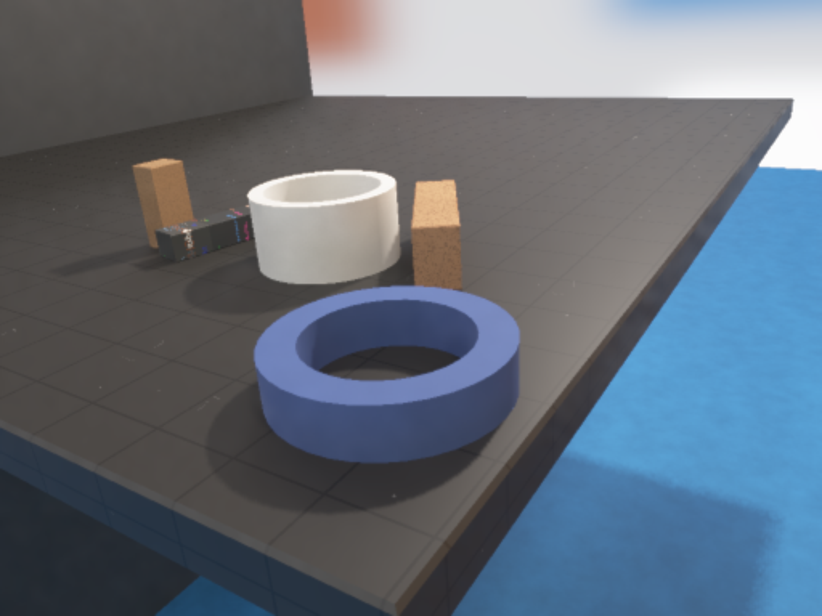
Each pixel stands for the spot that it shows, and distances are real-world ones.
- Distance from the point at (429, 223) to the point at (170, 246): 19 centimetres
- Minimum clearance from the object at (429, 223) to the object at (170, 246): 12 centimetres
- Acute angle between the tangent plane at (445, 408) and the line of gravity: 0°
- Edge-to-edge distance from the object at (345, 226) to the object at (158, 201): 7 centimetres
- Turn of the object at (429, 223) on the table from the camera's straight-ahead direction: 3°
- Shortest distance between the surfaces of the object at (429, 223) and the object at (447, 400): 5 centimetres
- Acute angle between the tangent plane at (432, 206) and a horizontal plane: 0°
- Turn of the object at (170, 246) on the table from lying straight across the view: 46°
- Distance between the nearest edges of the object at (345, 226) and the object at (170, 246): 4 centimetres
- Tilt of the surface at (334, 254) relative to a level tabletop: 90°
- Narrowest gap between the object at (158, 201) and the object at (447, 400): 21 centimetres
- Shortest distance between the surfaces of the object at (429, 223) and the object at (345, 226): 1 centimetre
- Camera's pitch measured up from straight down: 66°
